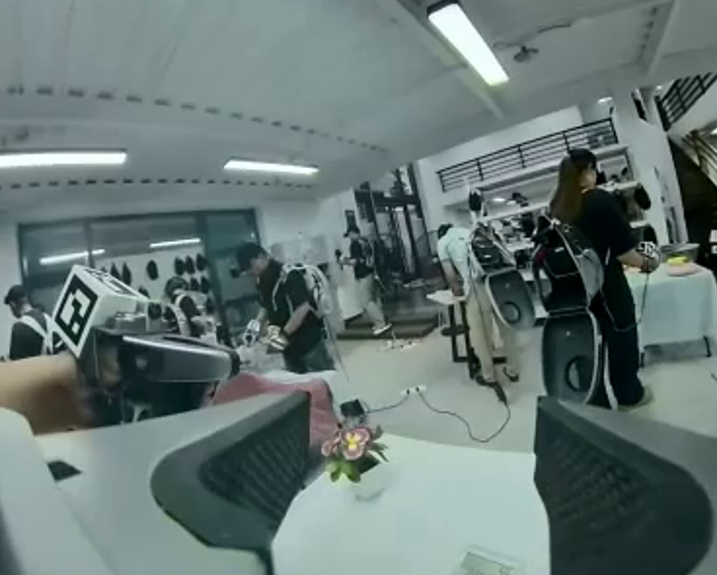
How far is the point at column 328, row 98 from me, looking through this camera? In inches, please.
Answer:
Approx. 104.2 inches.
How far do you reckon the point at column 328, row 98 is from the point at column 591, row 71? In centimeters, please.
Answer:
Approx. 305.7 centimeters.
